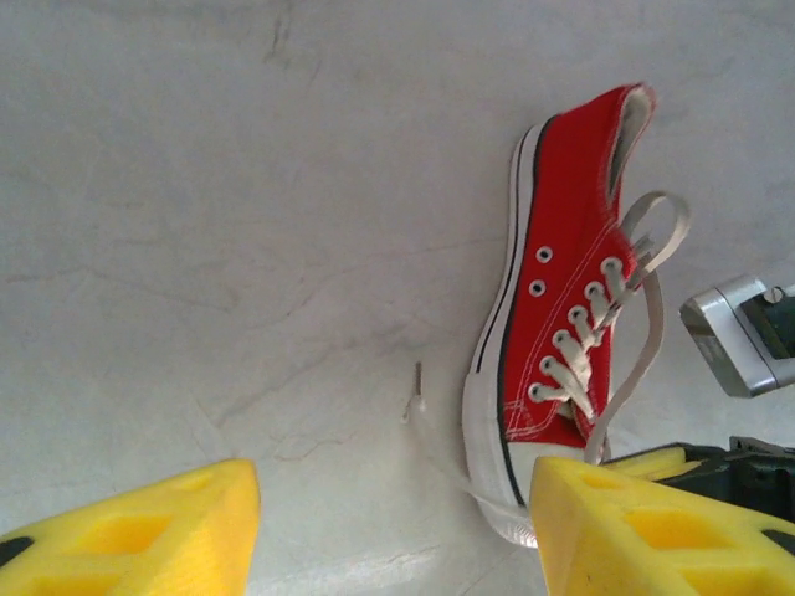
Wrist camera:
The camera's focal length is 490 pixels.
The shoe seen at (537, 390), left or right of the fingertips, and how much? I need it in meters.
Answer: The lateral offset of the shoe from the gripper fingertips is 0.074m to the right.
How far is the shoe in front of your fingers, counting only the direction they point? I need it in meters.
Answer: In the pointing direction, the distance still to close between the jaws and the shoe is 0.133m.
